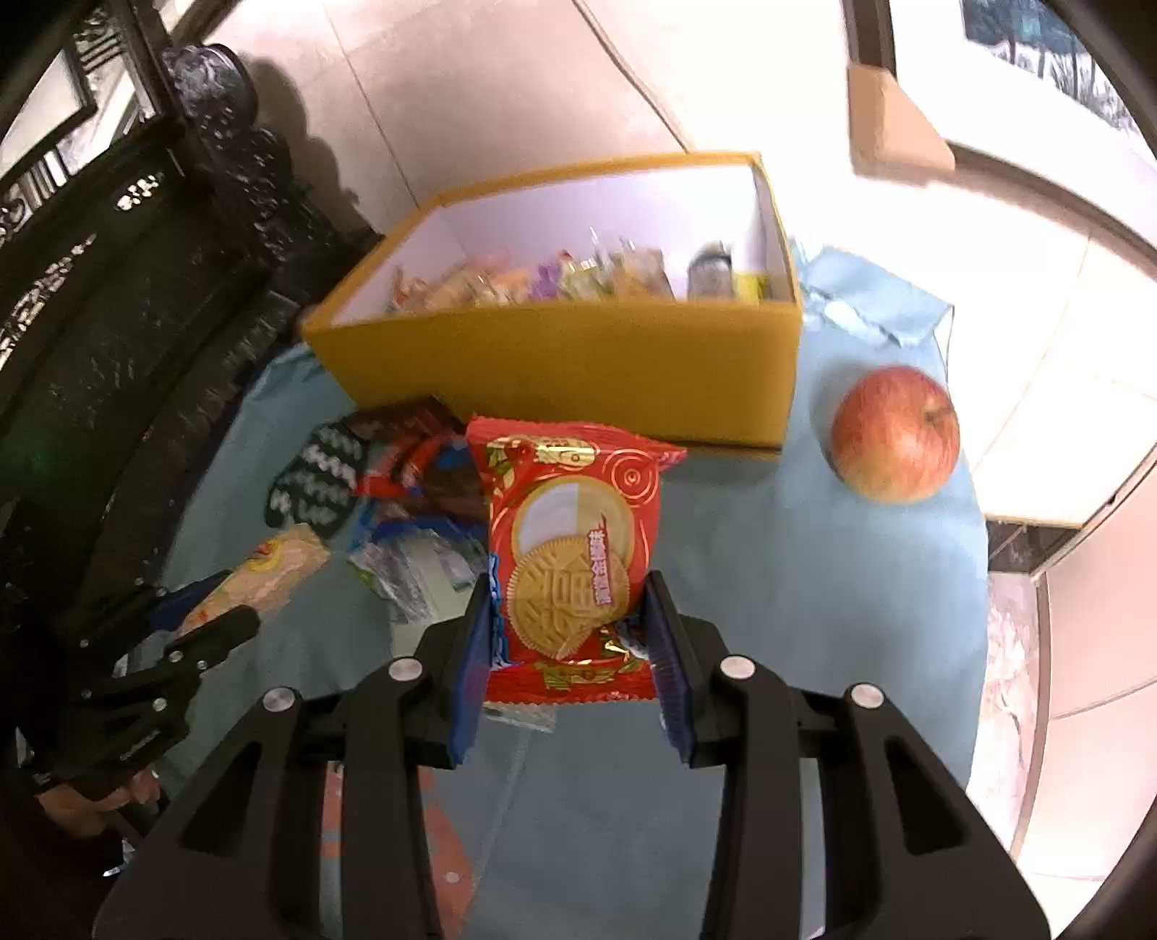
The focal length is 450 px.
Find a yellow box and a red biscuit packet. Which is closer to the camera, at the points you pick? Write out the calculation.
Yellow box: at (672, 370), depth ≈ 22.3 cm
Red biscuit packet: at (572, 491), depth ≈ 11.4 cm
Depths: 11.4 < 22.3
Closer: red biscuit packet
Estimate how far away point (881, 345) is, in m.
0.290
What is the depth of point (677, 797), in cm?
17.3
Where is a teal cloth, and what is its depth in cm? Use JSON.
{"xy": [584, 827], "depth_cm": 17.4}
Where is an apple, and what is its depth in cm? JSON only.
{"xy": [897, 429], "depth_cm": 18.3}
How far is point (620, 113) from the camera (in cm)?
30.8
